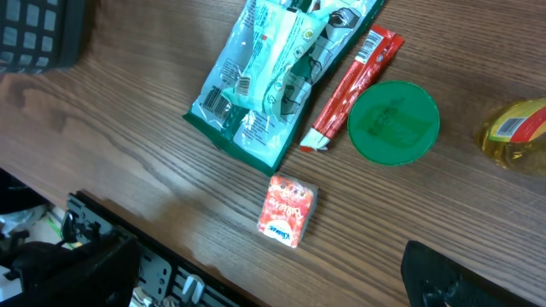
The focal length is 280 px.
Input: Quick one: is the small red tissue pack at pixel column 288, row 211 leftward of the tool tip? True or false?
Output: false
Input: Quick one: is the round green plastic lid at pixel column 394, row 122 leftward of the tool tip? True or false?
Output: false
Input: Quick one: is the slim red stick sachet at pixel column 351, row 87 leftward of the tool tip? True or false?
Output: false
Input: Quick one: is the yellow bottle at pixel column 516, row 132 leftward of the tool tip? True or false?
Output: false
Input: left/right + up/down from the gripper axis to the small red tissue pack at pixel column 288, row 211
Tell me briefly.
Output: Go 0.02 meters to the right and 0.12 meters down.
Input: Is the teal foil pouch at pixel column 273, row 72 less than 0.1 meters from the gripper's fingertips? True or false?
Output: false
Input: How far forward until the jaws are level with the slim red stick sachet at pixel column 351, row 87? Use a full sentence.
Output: The gripper's remaining advance to be level with the slim red stick sachet at pixel column 351, row 87 is 0.22 meters.
